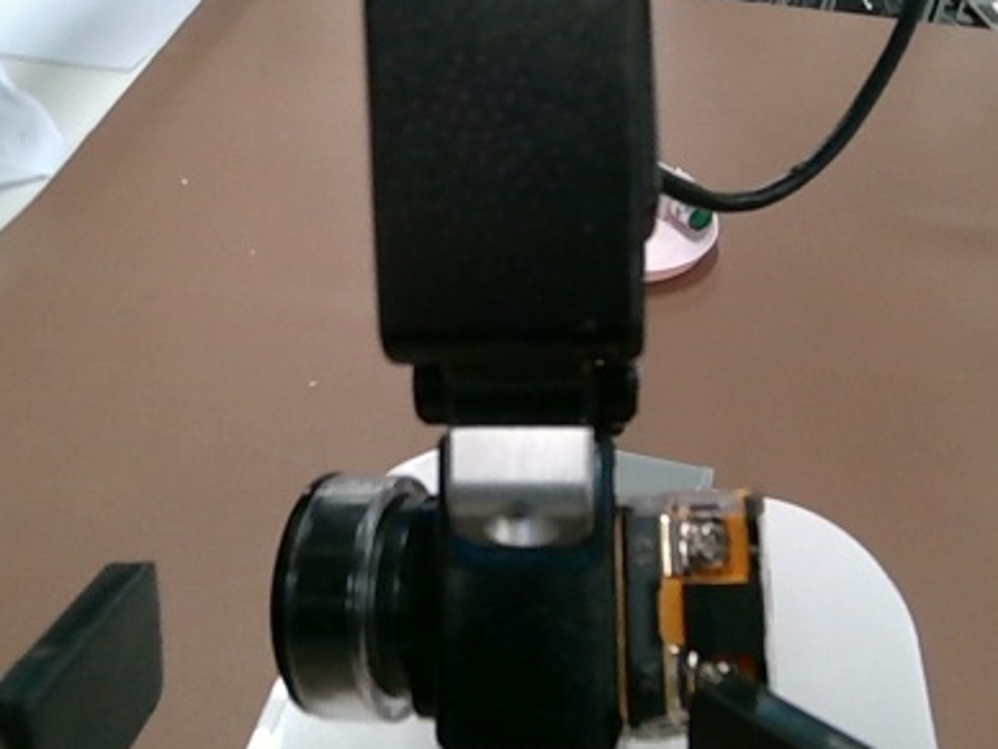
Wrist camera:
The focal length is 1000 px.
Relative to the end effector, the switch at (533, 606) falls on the right.
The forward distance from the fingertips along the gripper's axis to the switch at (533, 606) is 5 mm.
